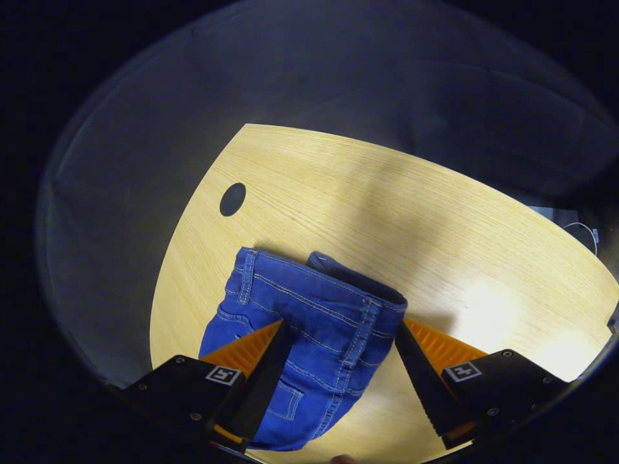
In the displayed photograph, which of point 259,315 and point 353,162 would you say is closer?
point 259,315

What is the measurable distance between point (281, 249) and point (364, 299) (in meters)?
0.114

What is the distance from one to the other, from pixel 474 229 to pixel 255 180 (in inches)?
10.56

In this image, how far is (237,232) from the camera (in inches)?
10.18

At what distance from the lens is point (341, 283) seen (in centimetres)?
13.9

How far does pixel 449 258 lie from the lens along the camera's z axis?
0.133m

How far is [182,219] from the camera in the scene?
36.4cm

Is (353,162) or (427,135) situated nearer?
(353,162)

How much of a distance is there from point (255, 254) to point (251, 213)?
89mm

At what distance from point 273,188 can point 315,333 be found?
0.192 m

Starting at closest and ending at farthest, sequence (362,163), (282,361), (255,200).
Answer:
1. (282,361)
2. (362,163)
3. (255,200)

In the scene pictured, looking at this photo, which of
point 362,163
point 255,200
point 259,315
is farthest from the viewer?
point 255,200

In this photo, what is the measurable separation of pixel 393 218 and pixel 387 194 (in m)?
0.028

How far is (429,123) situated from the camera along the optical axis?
420mm

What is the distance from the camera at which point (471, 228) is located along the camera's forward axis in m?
0.129

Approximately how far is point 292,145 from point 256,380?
28.7 cm

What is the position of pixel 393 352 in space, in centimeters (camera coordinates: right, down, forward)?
(6.3, 10.9, 12.6)

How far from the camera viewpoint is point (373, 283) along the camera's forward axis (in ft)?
0.509

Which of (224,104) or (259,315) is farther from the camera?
(224,104)

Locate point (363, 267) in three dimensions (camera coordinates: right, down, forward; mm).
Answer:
(46, 34, 167)

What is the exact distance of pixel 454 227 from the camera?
13.7 centimetres

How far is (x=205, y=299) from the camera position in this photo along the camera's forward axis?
0.852ft

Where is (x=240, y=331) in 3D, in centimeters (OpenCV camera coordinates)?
(-7.3, 11.0, 17.5)
